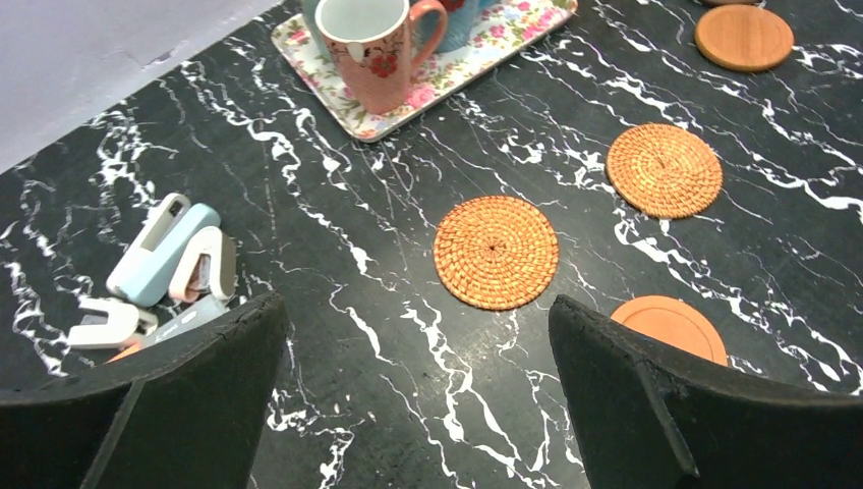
Query: How is the stapler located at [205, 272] positioned relative to the camera? Give its x, y, z in cm, where the axes are x right, y down, z forward.
Result: [-19.0, 2.1, 38.0]
